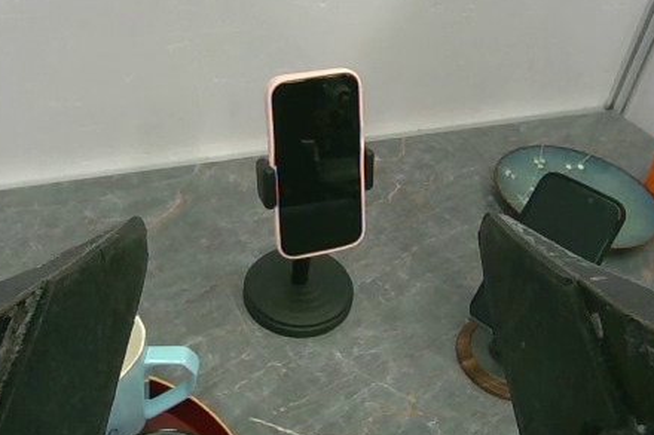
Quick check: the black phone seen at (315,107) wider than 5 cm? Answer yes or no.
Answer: Yes
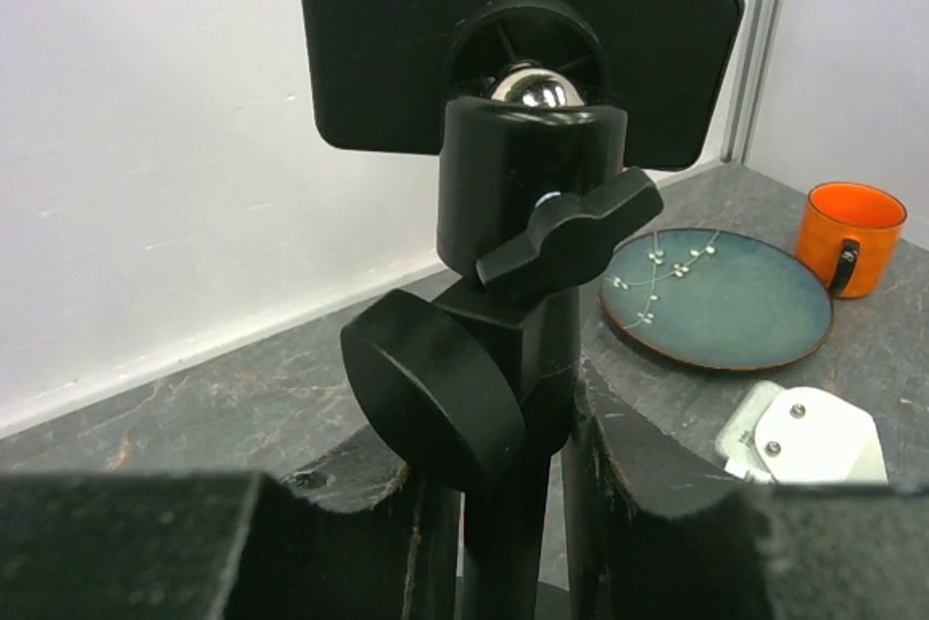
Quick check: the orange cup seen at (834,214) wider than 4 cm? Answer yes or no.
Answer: Yes
